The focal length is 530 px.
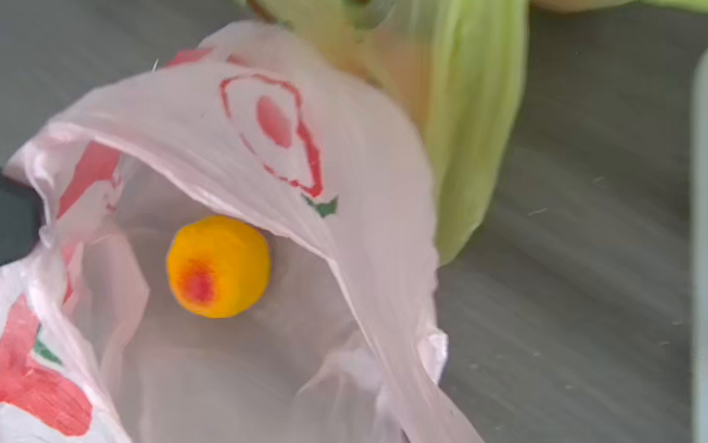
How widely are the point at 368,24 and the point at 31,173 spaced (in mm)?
179

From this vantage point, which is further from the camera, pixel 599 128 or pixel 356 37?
pixel 599 128

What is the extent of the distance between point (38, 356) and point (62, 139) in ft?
0.194

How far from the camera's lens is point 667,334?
341 millimetres

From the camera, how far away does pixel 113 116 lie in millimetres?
137

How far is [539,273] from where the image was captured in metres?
0.360

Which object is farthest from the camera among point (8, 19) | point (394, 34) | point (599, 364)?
point (8, 19)

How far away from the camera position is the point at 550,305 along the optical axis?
0.355m

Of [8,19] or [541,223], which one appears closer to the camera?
[541,223]

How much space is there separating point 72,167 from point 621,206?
1.078 feet

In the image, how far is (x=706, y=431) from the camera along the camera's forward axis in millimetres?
242

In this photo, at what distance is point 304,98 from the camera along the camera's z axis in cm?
19.2

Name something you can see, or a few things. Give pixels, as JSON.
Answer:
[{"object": "open bag", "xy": [211, 397]}, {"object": "yellow-orange peach", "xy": [218, 266]}]

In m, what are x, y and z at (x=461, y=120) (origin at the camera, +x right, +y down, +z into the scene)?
(0.052, -0.048, 0.279)

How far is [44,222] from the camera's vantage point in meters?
0.127

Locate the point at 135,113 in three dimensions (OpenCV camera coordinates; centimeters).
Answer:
(-6.2, -2.8, 14.2)

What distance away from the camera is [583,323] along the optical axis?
13.75 inches

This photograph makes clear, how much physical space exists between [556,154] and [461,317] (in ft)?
0.391
